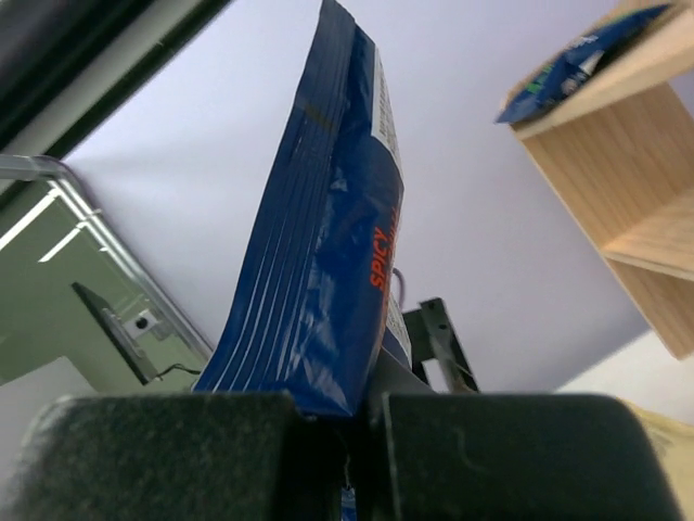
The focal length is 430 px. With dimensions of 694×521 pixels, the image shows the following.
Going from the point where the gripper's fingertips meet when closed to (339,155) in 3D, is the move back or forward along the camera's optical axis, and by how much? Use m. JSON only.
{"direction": "back", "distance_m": 0.039}

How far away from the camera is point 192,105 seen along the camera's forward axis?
2.611 feet

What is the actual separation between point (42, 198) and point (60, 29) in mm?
956

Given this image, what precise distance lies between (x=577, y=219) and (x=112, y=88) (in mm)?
2418

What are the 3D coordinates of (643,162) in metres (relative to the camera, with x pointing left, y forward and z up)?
(-0.414, 0.595, 0.146)

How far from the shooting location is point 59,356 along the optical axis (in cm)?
255.3

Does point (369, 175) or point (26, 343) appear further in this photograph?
point (26, 343)

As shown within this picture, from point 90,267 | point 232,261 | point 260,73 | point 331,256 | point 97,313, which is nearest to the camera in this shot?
point 331,256

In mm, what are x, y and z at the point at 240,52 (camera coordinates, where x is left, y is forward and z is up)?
(203, 772, 389)

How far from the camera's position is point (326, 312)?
0.086 metres

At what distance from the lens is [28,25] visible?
71.16 inches

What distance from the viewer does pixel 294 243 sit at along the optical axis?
9.4 centimetres

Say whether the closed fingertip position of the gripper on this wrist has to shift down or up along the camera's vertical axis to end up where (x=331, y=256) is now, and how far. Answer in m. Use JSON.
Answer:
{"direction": "up", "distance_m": 0.021}

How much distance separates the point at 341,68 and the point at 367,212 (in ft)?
0.168

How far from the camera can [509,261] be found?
78.1cm

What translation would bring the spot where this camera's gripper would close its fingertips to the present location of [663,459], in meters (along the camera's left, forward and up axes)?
(-0.342, 0.309, -0.193)

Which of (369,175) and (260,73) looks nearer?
(369,175)

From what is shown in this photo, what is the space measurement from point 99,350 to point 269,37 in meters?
2.406

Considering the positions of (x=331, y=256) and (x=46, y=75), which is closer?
(x=331, y=256)

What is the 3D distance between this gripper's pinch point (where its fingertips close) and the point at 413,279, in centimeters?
66.5

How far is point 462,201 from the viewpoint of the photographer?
77.1cm

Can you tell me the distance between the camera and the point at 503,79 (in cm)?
72.8

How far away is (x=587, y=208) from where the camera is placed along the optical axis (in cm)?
61.2

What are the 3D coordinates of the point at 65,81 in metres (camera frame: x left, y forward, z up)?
(1.498, 2.200, 0.960)

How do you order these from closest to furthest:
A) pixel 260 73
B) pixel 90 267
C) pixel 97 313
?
pixel 97 313 < pixel 260 73 < pixel 90 267
